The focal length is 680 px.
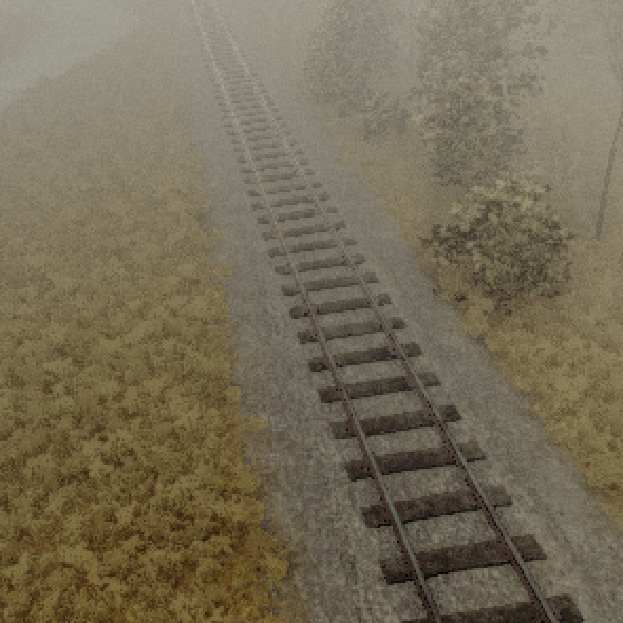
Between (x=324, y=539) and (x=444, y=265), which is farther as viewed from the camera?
(x=444, y=265)

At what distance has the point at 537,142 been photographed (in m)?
25.6

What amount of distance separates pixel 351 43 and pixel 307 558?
2298cm

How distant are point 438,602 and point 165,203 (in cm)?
1637

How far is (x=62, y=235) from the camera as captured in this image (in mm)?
21200

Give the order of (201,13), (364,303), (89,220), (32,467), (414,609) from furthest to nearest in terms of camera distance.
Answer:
1. (201,13)
2. (89,220)
3. (364,303)
4. (32,467)
5. (414,609)

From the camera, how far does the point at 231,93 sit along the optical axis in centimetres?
3127

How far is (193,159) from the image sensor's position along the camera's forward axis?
25.0m

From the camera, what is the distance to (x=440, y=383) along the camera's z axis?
15.0m

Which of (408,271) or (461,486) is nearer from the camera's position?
(461,486)

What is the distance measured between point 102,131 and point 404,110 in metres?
13.2

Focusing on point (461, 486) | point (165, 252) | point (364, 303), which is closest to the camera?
point (461, 486)

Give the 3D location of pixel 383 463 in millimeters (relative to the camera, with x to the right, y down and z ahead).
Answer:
(1194, 2671, 13274)

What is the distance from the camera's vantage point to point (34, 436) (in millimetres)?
14030

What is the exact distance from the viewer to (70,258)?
66.5 feet

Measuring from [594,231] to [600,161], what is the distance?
198 inches

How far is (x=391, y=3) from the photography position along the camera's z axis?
31.2 meters

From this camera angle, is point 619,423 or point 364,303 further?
point 364,303

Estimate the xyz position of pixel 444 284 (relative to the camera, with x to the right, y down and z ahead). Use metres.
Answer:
(3.26, -0.82, 18.11)

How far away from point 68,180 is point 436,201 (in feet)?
44.8
